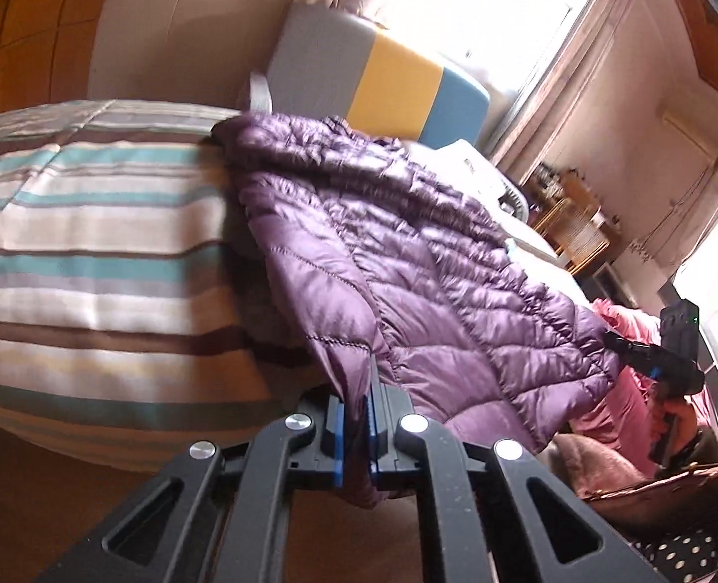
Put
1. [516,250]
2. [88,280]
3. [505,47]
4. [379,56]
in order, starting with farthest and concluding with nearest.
[505,47]
[379,56]
[516,250]
[88,280]

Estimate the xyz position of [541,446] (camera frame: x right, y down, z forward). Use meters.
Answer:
(0.169, 0.143, 0.219)

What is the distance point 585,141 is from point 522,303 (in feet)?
8.41

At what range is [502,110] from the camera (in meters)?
1.61

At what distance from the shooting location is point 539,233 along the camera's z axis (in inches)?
65.70

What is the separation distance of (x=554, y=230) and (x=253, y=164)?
1.94 metres

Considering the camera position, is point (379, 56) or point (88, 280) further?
point (379, 56)

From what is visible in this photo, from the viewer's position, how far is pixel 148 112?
1.205 ft

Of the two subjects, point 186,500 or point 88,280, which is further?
point 88,280

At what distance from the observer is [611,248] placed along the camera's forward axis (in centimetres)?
219.9

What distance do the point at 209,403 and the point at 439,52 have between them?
1.90 meters

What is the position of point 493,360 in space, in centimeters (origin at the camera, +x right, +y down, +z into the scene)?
(13.4, 6.9, 28.1)

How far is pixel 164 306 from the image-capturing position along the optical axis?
0.20 meters

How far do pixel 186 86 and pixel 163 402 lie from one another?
5.182 ft

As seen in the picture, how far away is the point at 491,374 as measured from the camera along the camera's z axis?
266 mm

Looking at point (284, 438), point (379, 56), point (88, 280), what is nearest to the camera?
point (284, 438)

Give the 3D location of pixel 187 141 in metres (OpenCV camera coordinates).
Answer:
(-0.244, -0.214, 0.350)

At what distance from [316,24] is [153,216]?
3.738 ft

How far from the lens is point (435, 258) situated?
37.1cm

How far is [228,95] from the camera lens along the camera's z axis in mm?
1182

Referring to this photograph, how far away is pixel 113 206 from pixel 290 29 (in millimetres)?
1094

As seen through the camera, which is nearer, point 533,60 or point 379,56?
point 379,56

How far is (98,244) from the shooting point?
198 millimetres
